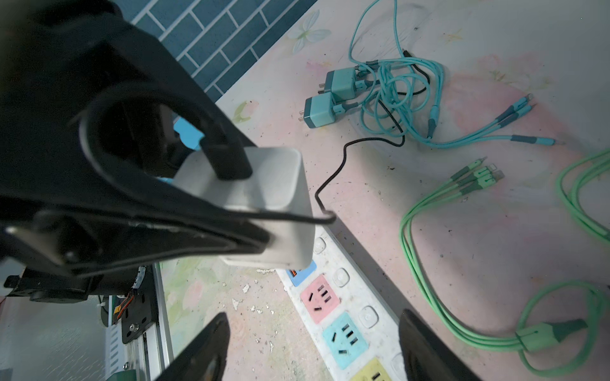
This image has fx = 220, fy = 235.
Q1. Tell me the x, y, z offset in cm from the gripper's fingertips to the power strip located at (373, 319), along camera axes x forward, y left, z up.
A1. (10.5, -6.0, -5.3)

